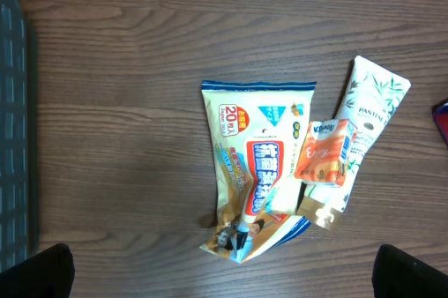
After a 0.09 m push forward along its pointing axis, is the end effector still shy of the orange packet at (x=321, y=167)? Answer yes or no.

Yes.

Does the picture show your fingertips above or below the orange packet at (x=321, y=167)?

In the picture, the fingertips are below the orange packet at (x=321, y=167).

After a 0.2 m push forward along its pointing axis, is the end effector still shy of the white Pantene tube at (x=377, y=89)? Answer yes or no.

Yes.

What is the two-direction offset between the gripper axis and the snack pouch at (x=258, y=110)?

The alignment correction needed for the snack pouch at (x=258, y=110) in the tool frame is 1.9 in to the right and 0.9 in down.

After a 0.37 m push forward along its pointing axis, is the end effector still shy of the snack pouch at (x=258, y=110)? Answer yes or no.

No.

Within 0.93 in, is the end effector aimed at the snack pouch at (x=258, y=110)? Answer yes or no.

No.

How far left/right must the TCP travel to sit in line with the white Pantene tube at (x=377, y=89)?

Probably 7.5 in to the right.

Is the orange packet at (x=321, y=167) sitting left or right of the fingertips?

Right, as far as I can tell.

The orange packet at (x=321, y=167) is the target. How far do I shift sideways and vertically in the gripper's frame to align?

Shift 4.7 in to the right and 3.2 in down.

